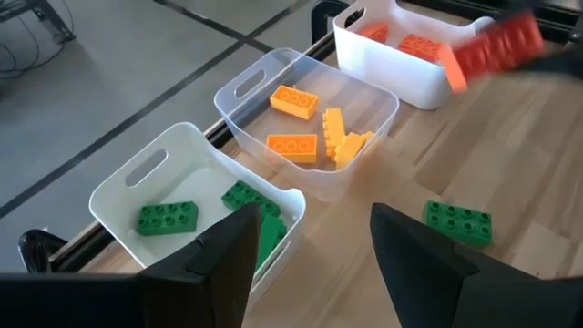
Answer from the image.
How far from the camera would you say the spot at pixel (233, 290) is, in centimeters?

Roughly 7.3 centimeters.

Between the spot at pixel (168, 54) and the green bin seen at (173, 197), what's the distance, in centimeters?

Just about 209.4 centimeters.

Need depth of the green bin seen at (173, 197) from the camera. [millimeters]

Approximately 383 millimeters.

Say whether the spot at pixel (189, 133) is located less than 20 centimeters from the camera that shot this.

Nope.

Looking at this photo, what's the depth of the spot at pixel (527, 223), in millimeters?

The camera is 321 millimeters from the spot at pixel (527, 223).

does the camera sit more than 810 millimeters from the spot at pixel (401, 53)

Nope.

